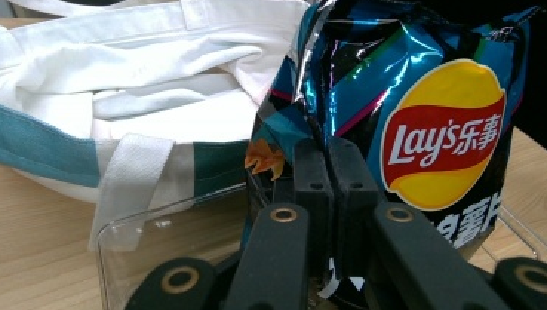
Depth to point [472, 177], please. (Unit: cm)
16.4 centimetres.
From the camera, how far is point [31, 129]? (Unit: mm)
160 millimetres.
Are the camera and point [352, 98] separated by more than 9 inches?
No.
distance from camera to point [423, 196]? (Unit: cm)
15.4 centimetres.
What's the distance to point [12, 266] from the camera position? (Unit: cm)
21.4 centimetres.
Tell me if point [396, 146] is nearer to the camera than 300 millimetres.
Yes.
